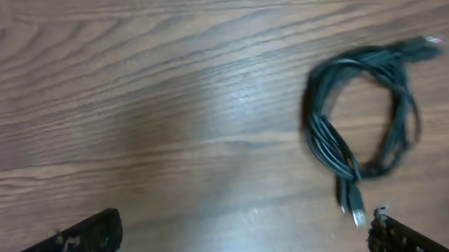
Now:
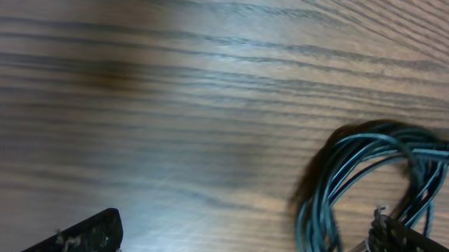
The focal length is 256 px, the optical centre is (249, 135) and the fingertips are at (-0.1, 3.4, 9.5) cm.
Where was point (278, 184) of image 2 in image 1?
[286, 120]
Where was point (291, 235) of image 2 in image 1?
[312, 156]
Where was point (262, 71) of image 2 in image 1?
[245, 55]
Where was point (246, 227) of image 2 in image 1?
[278, 157]
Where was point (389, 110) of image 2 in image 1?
[342, 46]
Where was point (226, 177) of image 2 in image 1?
[250, 126]
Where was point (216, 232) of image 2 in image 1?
[259, 165]
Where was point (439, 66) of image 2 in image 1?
[361, 4]
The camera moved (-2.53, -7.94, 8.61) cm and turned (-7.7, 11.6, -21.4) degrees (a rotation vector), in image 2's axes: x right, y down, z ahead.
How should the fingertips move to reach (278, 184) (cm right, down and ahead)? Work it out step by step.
In image 1: (286, 120)
Lens distortion: small
Without the rotation = (286, 120) rotated by (7.7, -11.6, 21.4) degrees = (245, 91)
Disparity in y = 91 - 184 = -93 px
Pixels from centre = 91 - 135 = -44 px
Depth = (focal length * move down - pixels from centre * move ahead) / disparity = (256 * (-7.94) - (-44) * 8.61) / (-93) = (-2032.64 - (-378.84)) / (-93) = -1653.8 / (-93) = 17.8 cm
Right of the camera = (x - centre x) * depth / focal length = (278 - 249) * 17.8 / 256 = 2.0 cm
Down from the camera = (y - centre y) * depth / focal length = (184 - 135) * 17.8 / 256 = 3.4 cm
Offset = (right, down, depth) - fingertips = (2.0, 3.4, 17.8) - (-0.1, 3.4, 9.5) = (2.1, 0.0, 8.3) cm
Between the fingers? no
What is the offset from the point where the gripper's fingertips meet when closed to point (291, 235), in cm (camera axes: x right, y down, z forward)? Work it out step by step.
In image 1: (312, 156)
Lens distortion: small
Without the rotation = (312, 156) rotated by (7.7, -11.6, 21.4) degrees = (255, 134)
Disparity in y = 134 - 235 = -101 px
Pixels from centre = 134 - 135 = -1 px
Depth = (focal length * move down - pixels from centre * move ahead) / disparity = (256 * (-7.94) - (-1) * 8.61) / (-101) = (-2032.64 - (-8.61)) / (-101) = -2024.03 / (-101) = 20.0 cm
Right of the camera ≈ 3.3 cm
Down from the camera ≈ 8.0 cm
Offset = (right, down, depth) - fingertips = (3.3, 8.0, 20.0) - (-0.1, 3.4, 9.5) = (3.4, 4.6, 10.5) cm
Between the fingers? no
